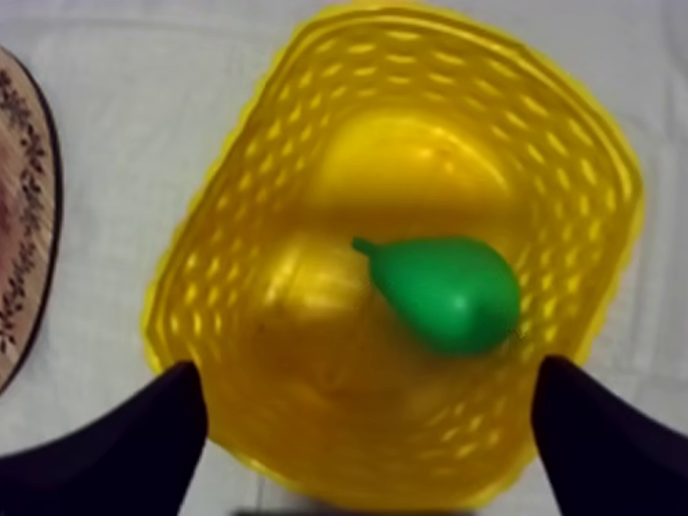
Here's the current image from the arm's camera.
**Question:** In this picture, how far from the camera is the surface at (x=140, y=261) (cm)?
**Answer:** 32 cm.

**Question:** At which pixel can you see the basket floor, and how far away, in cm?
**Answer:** (x=312, y=350), 31 cm

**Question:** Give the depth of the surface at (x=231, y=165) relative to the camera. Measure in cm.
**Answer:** 22 cm.

